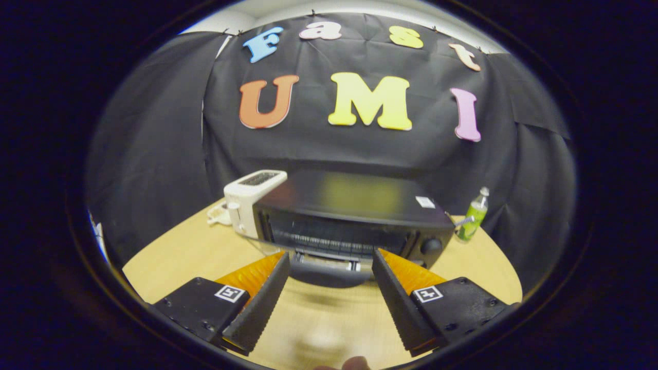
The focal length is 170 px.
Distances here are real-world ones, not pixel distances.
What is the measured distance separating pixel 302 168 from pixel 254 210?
45.4cm

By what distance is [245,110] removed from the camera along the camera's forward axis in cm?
63.4

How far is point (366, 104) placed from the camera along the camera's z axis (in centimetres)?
60.7

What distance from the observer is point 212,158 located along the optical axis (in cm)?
70.9

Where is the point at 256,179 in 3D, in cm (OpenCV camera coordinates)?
(-23.8, -3.0, 47.3)

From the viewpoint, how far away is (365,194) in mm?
313

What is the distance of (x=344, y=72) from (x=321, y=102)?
8.31 inches

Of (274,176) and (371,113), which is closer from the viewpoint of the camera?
(274,176)

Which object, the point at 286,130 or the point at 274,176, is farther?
the point at 286,130

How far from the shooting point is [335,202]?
0.28 meters

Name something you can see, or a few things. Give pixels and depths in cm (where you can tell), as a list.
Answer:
- small green bottle (475, 215)
- wooden table (169, 256)
- white toaster (247, 197): 35.2 cm
- black toaster oven (354, 215): 23.6 cm

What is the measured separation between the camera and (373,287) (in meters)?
0.27

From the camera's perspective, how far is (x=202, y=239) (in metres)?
0.35

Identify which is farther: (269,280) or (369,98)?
(369,98)

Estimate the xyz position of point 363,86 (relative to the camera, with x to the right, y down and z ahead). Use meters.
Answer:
(0.129, -0.507, 0.586)

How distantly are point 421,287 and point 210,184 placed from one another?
3.376 feet

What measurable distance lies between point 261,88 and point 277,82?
0.284 ft

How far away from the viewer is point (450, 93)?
0.52m
